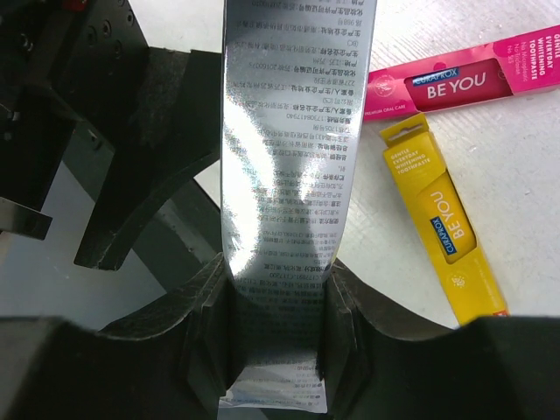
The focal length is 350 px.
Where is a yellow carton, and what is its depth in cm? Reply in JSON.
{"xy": [441, 219], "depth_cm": 27.2}
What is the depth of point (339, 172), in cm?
10.6
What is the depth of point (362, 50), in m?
0.098
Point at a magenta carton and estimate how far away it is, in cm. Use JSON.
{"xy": [455, 80], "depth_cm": 25.2}
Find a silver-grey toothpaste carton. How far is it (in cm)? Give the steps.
Position in the image: (297, 149)
Opposite edges: (221, 199), (347, 206)
Size in the image = √((347 - 221)² + (206 - 199)²) = 126 px
True size ≈ 3.9 cm
Distance = focal length × true size / size in the image = 350 × 3.9 / 126 = 10.8 cm
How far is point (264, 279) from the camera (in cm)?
11.4
